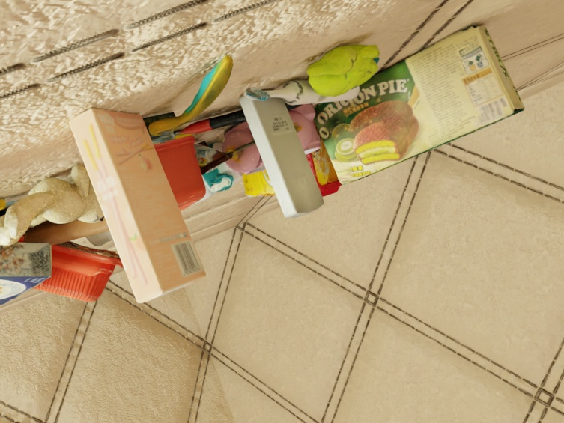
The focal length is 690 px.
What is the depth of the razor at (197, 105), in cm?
59.0
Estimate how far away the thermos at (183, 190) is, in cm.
90.7
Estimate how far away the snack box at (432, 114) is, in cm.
86.8
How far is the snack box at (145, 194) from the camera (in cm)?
56.9
